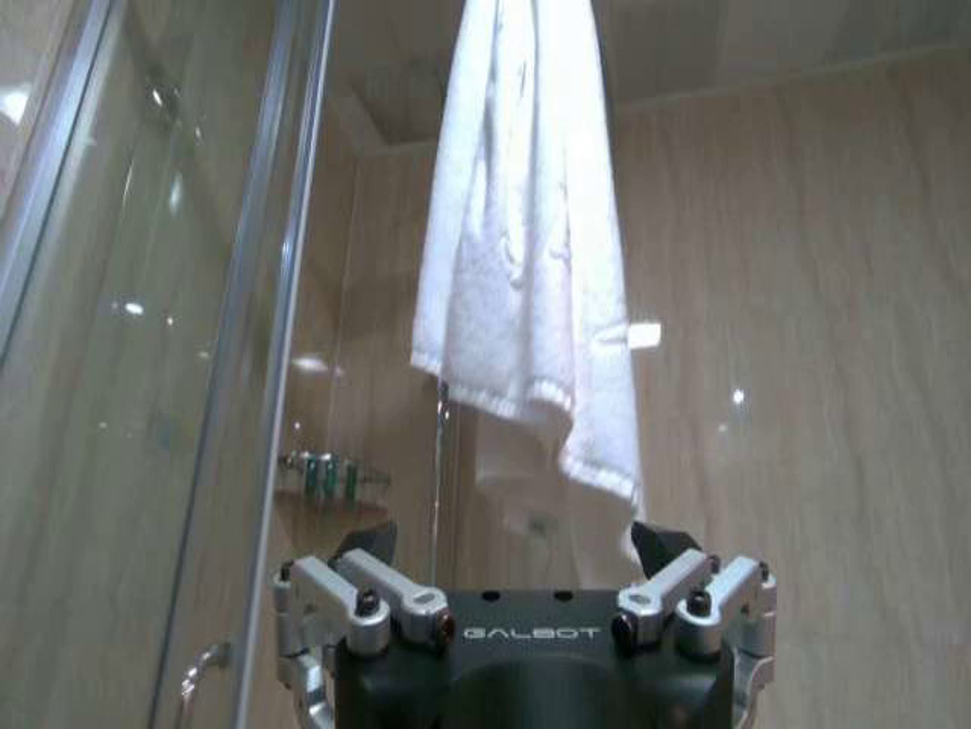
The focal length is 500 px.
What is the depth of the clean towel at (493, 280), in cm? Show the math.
True size ≈ 26.2 cm
Edge pixels: (418, 288), (622, 269)
Apparent size = sqrt((622 - 418)^2 + (288 - 269)^2) = 205 px
Distance from the camera = focal length * true size / apparent size = 500 * 26.2 / 205 = 63.9 cm
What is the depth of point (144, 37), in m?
0.882
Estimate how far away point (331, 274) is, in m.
1.613
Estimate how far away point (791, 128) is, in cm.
144.4
